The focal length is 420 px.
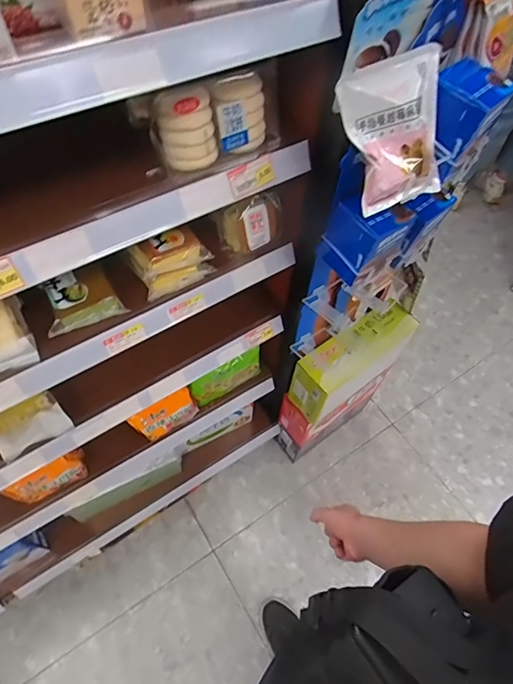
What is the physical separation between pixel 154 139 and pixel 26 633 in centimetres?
145.3

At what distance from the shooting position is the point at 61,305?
61.8 centimetres

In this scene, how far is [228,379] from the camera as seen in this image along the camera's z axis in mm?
1086

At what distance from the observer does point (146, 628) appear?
1.285 m

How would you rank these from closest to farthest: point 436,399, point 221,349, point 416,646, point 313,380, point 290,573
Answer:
point 416,646, point 221,349, point 313,380, point 290,573, point 436,399

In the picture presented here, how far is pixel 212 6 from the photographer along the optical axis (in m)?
0.464

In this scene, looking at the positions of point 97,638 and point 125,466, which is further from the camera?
point 97,638

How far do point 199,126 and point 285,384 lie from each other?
85.4cm

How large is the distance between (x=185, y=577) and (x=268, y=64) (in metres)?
1.411

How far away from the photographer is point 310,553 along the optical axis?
1.423m

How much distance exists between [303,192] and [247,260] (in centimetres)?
15.5

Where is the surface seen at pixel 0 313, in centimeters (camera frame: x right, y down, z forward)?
(-35.4, -3.9, 57.9)

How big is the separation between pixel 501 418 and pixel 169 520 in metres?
1.352

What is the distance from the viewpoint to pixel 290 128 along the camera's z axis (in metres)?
0.663

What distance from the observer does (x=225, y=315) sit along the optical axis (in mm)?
1041

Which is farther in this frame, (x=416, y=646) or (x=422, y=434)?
(x=422, y=434)

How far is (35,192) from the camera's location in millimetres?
683

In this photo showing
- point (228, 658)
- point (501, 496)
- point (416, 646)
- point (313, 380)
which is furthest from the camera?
point (501, 496)

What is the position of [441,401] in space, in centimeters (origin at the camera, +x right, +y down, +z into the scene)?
(76.9, 24.8, 174.1)

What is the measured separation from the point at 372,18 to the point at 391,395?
4.840 ft

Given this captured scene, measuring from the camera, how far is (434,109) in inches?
20.66

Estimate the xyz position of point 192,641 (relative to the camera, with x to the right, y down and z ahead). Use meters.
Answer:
(-0.195, 0.909, 1.275)
